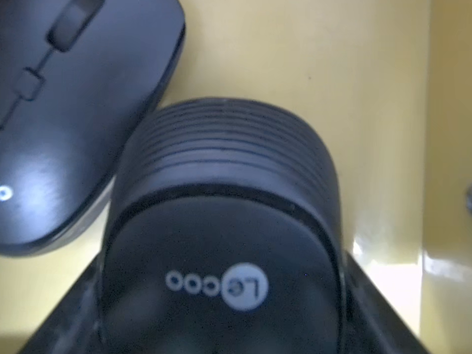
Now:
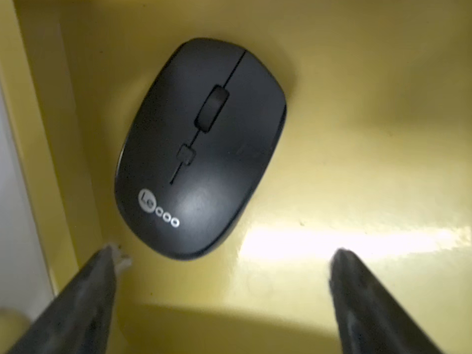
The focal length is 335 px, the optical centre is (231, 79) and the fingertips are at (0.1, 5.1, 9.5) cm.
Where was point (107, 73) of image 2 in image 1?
out of view
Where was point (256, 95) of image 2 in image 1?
[143, 7]
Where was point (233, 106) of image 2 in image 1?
[109, 19]
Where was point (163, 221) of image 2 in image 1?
out of view
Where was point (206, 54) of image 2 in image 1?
out of view
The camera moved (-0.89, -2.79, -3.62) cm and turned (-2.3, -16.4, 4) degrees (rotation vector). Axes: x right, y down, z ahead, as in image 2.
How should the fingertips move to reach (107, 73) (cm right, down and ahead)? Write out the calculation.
In image 1: out of view, so can't triangulate
Estimated depth ≈ 18.0 cm
Right of the camera = (x − centre x) × depth ÷ focal length = (107 − 231) × 18.0 ÷ 335 = -6.7 cm
Down from the camera = (y − centre y) × depth ÷ focal length = (73 − 79) × 18.0 ÷ 335 = -0.3 cm
From the fingertips = (right, down, depth) − fingertips = (-6.7, -0.3, 18.0) − (0.1, 5.1, 9.5) = (-6.8, -5.4, 8.5) cm
Between the fingers? no
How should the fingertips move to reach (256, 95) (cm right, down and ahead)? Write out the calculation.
In image 1: (143, 7)
Lens distortion: small
Without the rotation = (143, 7) rotated by (2.3, 16.4, -4) degrees = (235, -2)
Parallax in y = -2 − 95 = -97 px
Pixels from centre = -2 − 79 = -81 px
Depth = (focal length × move down − pixels from centre × move ahead) ÷ parallax = (335 × (-2.79) − (-81) × (-3.62)) ÷ (-97) = (-934.65 − 293.22) ÷ (-97) = -1227.87 ÷ (-97) = 12.7 cm
Right of the camera = (x − centre x) × depth ÷ focal length = (256 − 231) × 12.7 ÷ 335 = 0.9 cm
Down from the camera = (y − centre y) × depth ÷ focal length = (95 − 79) × 12.7 ÷ 335 = 0.6 cm
From the fingertips = (right, down, depth) − fingertips = (0.9, 0.6, 12.7) − (0.1, 5.1, 9.5) = (0.8, -4.5, 3.2) cm
Between the fingers? no
